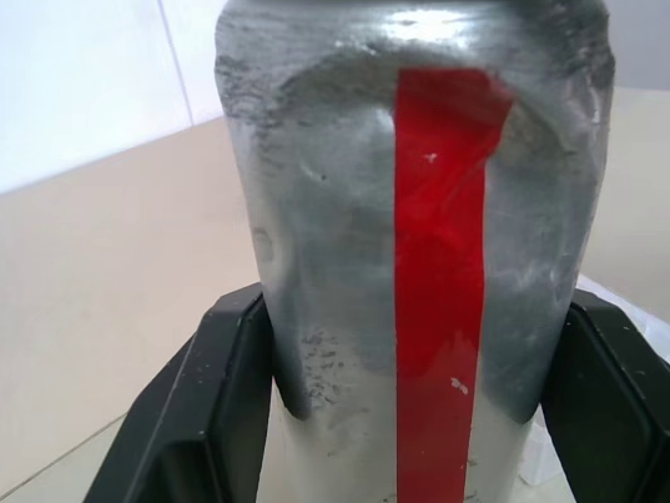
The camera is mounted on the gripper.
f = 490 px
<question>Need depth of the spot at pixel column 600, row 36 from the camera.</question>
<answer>Roughly 2.3 in from the viewpoint.</answer>
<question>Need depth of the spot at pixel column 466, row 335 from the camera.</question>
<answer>Roughly 2.6 in from the viewpoint.</answer>
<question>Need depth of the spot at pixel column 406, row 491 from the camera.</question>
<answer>Roughly 3.2 in from the viewpoint.</answer>
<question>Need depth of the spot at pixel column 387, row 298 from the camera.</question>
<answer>Roughly 2.5 in from the viewpoint.</answer>
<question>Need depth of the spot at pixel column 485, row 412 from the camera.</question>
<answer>Roughly 2.9 in from the viewpoint.</answer>
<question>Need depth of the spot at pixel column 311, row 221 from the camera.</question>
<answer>Roughly 2.5 in from the viewpoint.</answer>
